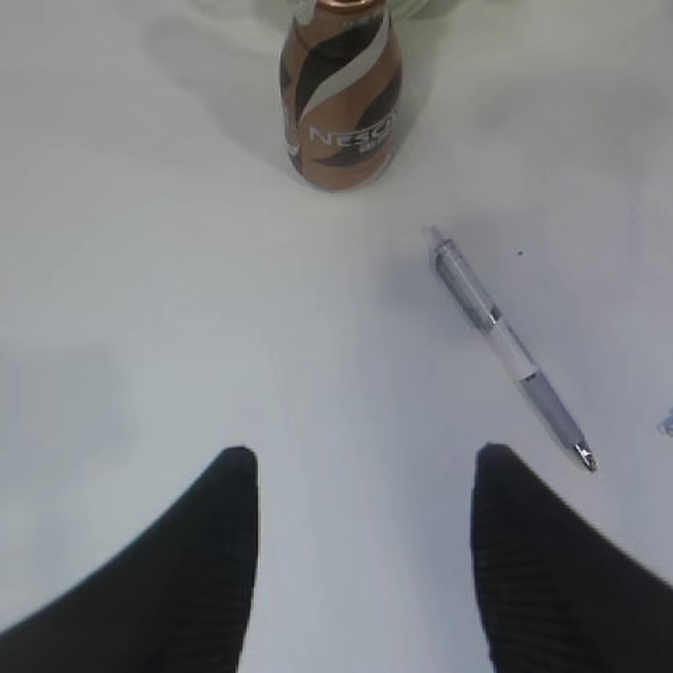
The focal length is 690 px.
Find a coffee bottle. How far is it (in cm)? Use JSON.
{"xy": [341, 98], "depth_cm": 29.6}
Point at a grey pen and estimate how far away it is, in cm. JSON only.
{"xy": [508, 352], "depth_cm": 35.5}
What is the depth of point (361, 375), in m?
0.35
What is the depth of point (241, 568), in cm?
10.4
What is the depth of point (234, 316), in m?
0.36
